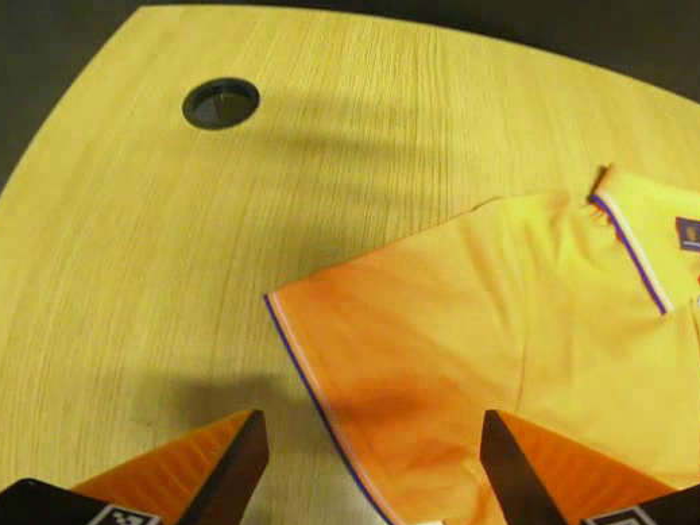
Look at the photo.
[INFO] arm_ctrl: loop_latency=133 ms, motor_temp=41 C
Prompt: Which one's further back, the small dark tag near column 693, row 234 or the orange polo shirt near column 561, row 334? Answer in a sentence.
Response: For the small dark tag near column 693, row 234 versus the orange polo shirt near column 561, row 334, the deeper object is the small dark tag.

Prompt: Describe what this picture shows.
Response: A short-sleeved collared shirt lies on a wooden surface with a round dark-rimmed hole in it, and the gripper's two fingers show at the bottom edge.

Prompt: Checking: how far is point column 533, row 500 from my camera right now? Use metres. Answer in a sentence.
Response: Point column 533, row 500 has a depth from the camera of 0.092 m.

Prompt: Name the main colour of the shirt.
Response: The shirt is yellow-orange.

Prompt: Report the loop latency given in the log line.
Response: The loop latency is 133 ms.

